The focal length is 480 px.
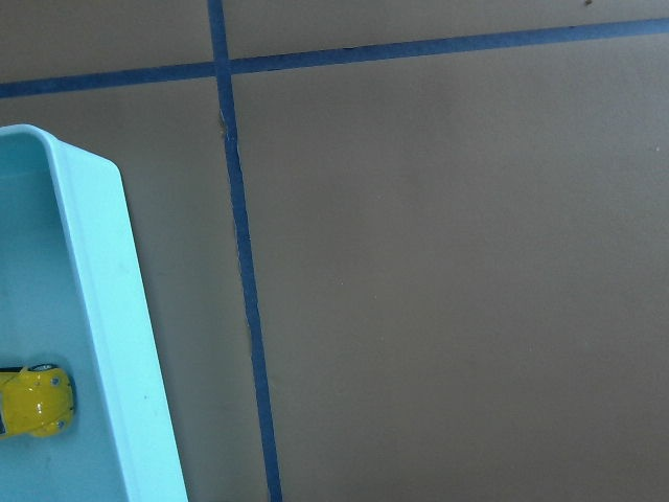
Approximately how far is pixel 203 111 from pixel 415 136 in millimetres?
152

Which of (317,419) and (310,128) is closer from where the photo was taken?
(310,128)

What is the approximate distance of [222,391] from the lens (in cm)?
36.4

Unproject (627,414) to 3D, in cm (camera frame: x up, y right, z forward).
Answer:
(-12.8, 22.7, 37.4)

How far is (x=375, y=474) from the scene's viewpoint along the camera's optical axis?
1.225ft

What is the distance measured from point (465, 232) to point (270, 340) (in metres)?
0.17

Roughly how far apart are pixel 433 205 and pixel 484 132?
0.209ft

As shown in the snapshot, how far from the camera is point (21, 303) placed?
13.72 inches

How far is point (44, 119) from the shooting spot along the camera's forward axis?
33.9 centimetres

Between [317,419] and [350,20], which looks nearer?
[350,20]

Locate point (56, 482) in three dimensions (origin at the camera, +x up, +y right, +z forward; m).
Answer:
(-0.177, -0.211, 0.364)

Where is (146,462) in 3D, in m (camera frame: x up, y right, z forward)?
(-0.132, -0.117, 0.299)

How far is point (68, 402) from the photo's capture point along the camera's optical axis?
348mm

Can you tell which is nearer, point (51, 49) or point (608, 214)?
point (51, 49)

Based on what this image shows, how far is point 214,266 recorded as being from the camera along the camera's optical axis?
1.161 ft

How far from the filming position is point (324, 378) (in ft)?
1.20

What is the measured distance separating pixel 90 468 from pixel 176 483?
73mm

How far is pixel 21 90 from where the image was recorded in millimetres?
337

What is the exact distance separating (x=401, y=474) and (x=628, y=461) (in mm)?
179

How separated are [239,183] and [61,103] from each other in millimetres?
136

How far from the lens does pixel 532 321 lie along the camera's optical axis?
1.198ft
